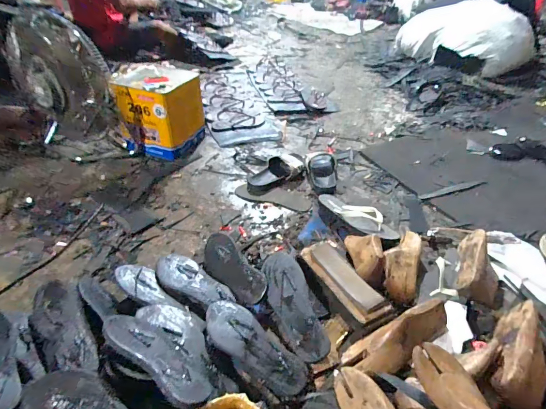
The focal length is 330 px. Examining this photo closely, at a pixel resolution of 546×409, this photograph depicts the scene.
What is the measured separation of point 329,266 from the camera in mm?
765

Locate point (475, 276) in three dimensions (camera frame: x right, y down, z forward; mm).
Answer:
(448, 159, 726)

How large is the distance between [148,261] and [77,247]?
19.9 centimetres

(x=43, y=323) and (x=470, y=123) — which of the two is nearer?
(x=43, y=323)

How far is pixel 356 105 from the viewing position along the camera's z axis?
1.666m

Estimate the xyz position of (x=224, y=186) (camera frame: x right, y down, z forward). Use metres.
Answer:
(-0.161, -0.059, 1.093)

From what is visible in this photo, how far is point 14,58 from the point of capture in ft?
3.422

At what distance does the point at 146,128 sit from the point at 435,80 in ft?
5.284

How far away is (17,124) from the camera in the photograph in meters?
1.210

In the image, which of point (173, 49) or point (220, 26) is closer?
point (173, 49)

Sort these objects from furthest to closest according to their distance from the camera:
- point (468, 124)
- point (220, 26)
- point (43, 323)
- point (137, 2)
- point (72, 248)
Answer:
point (220, 26) > point (137, 2) > point (468, 124) > point (72, 248) > point (43, 323)

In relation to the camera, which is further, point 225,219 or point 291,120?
point 291,120

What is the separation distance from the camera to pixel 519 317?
2.235 feet

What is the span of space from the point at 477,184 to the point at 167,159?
1.084 metres

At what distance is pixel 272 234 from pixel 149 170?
535 millimetres

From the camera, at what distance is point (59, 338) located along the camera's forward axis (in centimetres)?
60.0

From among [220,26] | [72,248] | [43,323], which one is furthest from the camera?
[220,26]

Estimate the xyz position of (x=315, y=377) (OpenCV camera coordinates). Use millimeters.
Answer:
(79, 324, 611)

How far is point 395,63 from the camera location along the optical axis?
2145 mm

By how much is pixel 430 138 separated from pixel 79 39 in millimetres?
1295

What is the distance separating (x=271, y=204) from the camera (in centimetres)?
102.7

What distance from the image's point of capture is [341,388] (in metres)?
0.575

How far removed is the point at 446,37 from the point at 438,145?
1.110m
